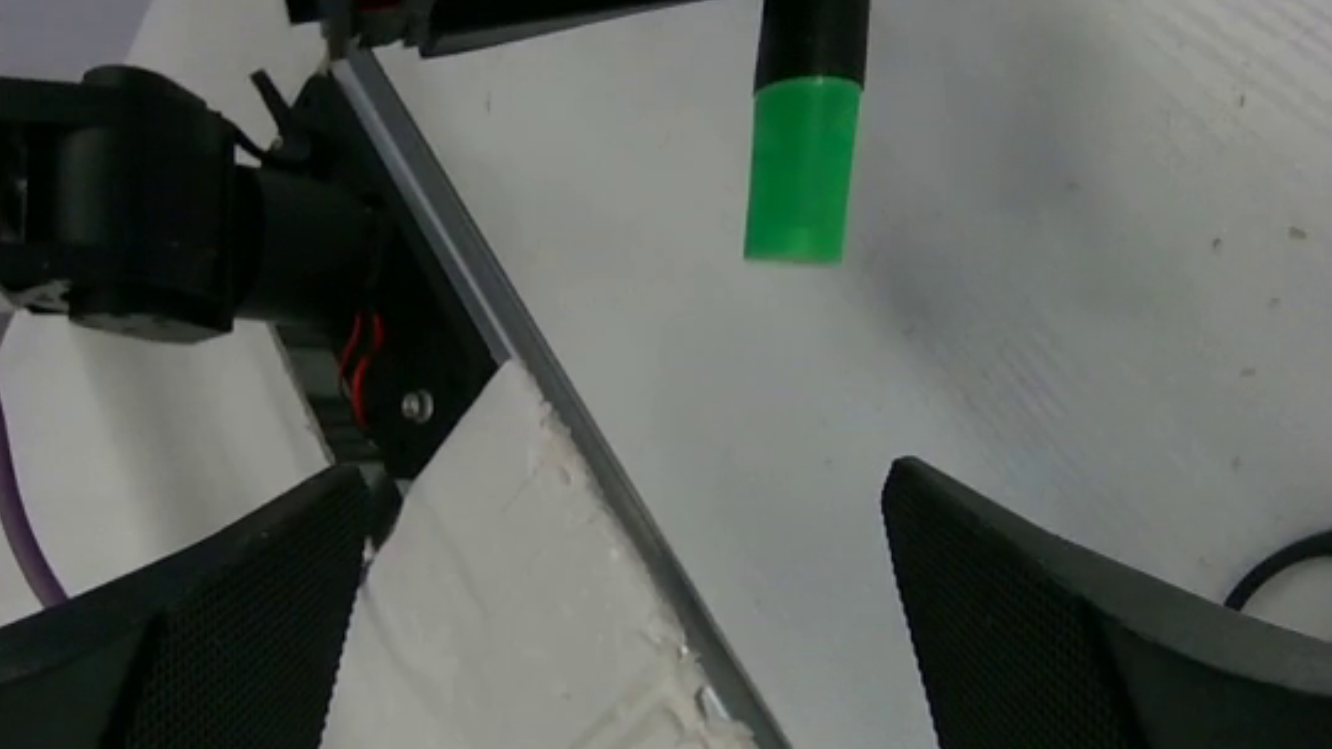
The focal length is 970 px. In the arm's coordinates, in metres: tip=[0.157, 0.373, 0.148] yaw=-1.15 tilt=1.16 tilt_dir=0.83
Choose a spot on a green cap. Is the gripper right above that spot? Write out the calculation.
Green cap: at (803, 124)
Where the gripper would land: (985, 460)
Error right in the picture ≈ 0.010 m (measured in the arm's xy plane; from this camera angle, the point appears left of the landing spot)
Error up in the picture ≈ 0.060 m
Picture right, in the arm's axes = (cos(yaw), sin(yaw)) = (cos(-1.15), sin(-1.15)) = (0.408, -0.913)
Picture up, in the arm's axes = (-sin(yaw), cos(yaw)) = (0.913, 0.408)
Move = error right * picture right + error up * picture up = 0.010 * (0.408, -0.913) + 0.060 * (0.913, 0.408) = (0.059, 0.015) m
Goal = tip + move = (0.157, 0.373) + (0.059, 0.015) = (0.216, 0.388) m
Length of the move = sqrt(0.059^2 + 0.015^2) = 0.061 m
Lined up (within 0.02 m)? 0.061 >= 0.02, so no
